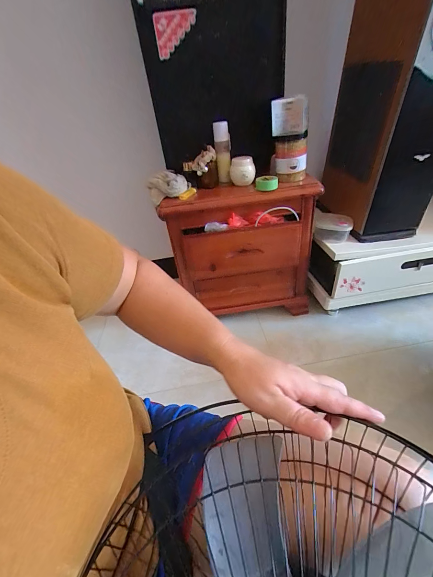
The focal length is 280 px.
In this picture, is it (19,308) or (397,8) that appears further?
(397,8)

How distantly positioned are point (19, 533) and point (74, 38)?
1067 millimetres

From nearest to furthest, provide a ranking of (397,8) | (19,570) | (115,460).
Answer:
1. (19,570)
2. (115,460)
3. (397,8)

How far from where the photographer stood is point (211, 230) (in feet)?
2.587

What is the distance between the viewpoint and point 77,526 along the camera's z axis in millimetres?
168

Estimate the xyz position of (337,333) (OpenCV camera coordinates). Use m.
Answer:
(0.434, 0.162, 0.989)

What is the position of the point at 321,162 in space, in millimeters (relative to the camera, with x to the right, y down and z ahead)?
(419, -503, 1098)

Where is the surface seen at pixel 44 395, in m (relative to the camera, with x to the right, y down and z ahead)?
(-0.107, 0.066, 0.171)

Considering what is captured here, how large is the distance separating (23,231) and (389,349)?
3.269ft

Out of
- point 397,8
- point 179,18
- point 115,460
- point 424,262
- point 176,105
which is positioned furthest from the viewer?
point 424,262

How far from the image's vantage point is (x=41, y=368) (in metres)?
0.175

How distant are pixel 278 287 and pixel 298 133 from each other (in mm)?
460

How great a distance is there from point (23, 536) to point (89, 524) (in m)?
0.038

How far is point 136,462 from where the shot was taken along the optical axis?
276mm

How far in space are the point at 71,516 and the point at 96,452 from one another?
0.034 metres

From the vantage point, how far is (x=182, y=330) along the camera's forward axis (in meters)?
0.312

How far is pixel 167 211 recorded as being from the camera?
750 millimetres

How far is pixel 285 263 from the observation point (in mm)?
826

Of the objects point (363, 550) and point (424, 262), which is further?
point (424, 262)

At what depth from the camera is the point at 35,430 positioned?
0.163 metres

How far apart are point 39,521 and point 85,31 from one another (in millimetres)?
1050

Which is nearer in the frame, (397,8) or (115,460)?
(115,460)

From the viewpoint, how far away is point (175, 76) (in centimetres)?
72.5
